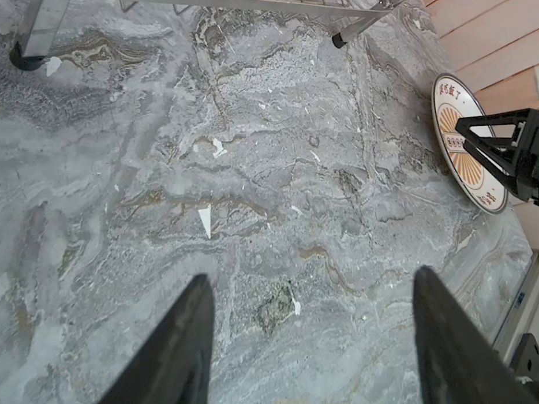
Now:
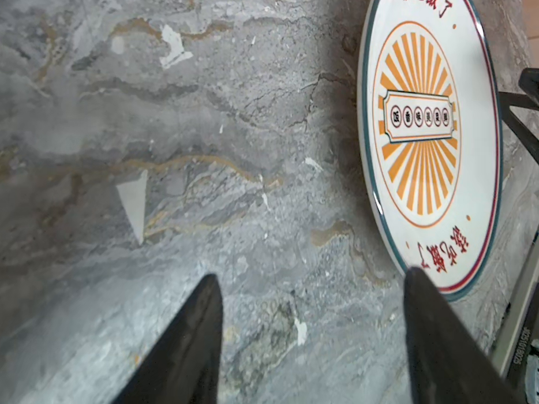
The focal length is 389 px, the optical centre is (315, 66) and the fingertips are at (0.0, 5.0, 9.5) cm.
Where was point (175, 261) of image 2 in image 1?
[225, 250]
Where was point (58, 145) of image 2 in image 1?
[176, 190]
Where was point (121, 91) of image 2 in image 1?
[198, 168]
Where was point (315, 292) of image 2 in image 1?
[304, 285]
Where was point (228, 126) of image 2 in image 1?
[246, 185]
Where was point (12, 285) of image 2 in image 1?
[162, 246]
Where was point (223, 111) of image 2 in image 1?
[243, 178]
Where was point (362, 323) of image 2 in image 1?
[339, 314]
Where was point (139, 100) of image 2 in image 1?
[205, 172]
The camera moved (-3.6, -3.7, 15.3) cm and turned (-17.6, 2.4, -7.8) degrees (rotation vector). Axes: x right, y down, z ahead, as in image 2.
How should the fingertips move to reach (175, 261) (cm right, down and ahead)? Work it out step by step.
In image 1: (225, 250)
Lens distortion: small
Corrected for the turn = (225, 250) rotated by (17.6, -2.4, 7.8) degrees = (201, 107)
Shift in y = 107 - 261 = -154 px
Pixels from centre = 107 - 66 = 41 px
Depth = (focal length · move down - pixels from centre · move ahead) / shift = (389 · (-3.7) - 41 · 15.3) / (-154) = (-1439.3 - 627.3) / (-154) = -2066.6 / (-154) = 13.4 cm
Right of the camera ≈ -4.8 cm
Down from the camera ≈ 6.3 cm
From the fingertips = (right, down, depth) - fingertips = (-4.8, 6.3, 13.4) - (0.0, 5.0, 9.5) = (-4.8, 1.3, 3.9) cm
Between the fingers? no
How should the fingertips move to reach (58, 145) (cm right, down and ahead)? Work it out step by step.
In image 1: (176, 190)
Lens distortion: small
Corrected for the turn = (176, 190) rotated by (17.6, -2.4, 7.8) degrees = (156, 48)
Shift in x = 156 - 58 = 98 px
Pixels from centre = 156 - 315 = -159 px
Depth = (focal length · move right - pixels from centre · move ahead) / shift = (389 · (-3.6) - (-159) · 15.3) / 98 = (-1400.4 - (-2432.7)) / 98 = 1032.3 / 98 = 10.5 cm
Right of the camera = (x - centre x) · depth / focal length = (58 - 315) · 10.5 / 389 = -6.9 cm
Down from the camera = (y - centre y) · depth / focal length = (145 - 66) · 10.5 / 389 = 2.1 cm
From the fingertips = (right, down, depth) - fingertips = (-6.9, 2.1, 10.5) - (0.0, 5.0, 9.5) = (-6.9, -2.9, 1.0) cm
Between the fingers? no
